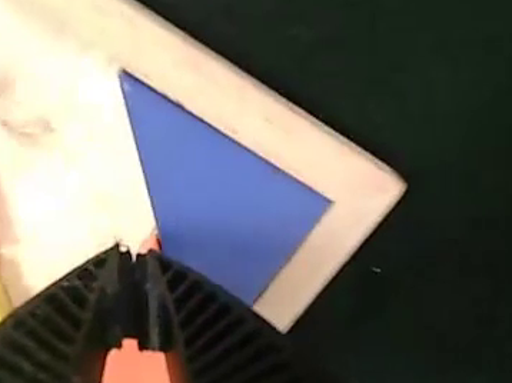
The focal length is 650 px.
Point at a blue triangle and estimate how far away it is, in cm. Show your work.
Pixel: (233, 215)
Edges: (162, 240), (226, 137)
Size in pixels = sqrt((226 - 162)^2 + (240 - 137)^2) = 121 px
Real size ≈ 2.6 cm
Distance from the camera = focal length * real size / size in pixels = 650 * 2.6 / 121 = 14.0 cm
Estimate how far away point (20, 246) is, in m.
0.138
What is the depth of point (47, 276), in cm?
14.1
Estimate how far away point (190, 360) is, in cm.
10.0
